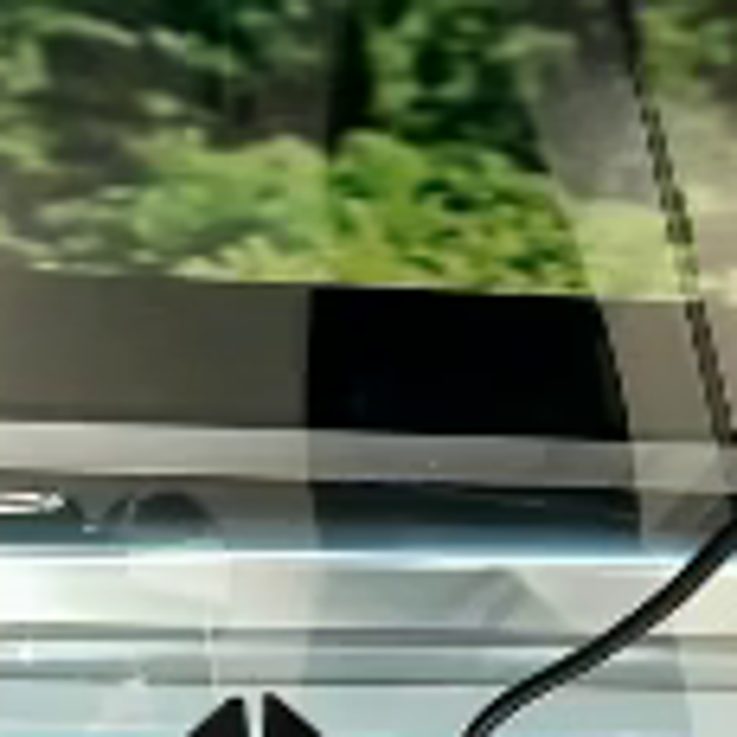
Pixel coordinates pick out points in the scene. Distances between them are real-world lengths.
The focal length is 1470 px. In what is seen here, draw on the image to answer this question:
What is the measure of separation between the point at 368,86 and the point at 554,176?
0.129ft

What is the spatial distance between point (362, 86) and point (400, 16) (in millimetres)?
16

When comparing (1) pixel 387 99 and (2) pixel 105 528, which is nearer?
(1) pixel 387 99

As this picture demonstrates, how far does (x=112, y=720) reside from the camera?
41.6cm

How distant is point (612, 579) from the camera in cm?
41.4

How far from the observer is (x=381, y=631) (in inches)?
16.45

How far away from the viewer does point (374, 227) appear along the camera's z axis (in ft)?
0.893

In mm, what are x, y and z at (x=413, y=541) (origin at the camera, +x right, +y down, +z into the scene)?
(12, 47, 405)

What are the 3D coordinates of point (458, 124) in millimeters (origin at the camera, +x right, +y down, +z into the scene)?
(14, -40, 252)

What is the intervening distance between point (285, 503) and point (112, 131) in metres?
0.163

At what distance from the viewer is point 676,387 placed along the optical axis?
34.4 centimetres

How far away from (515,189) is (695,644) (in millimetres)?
211

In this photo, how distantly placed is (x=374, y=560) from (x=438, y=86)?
19.0cm

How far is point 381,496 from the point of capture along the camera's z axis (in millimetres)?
394

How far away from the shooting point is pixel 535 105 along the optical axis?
249 mm

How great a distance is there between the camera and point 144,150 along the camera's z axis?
253 millimetres

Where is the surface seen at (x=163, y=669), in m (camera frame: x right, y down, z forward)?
(-0.059, 0.087, 0.415)

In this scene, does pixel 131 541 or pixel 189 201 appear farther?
pixel 131 541

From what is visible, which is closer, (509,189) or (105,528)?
(509,189)

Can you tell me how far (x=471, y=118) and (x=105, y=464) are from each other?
0.537 ft

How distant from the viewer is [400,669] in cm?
42.4
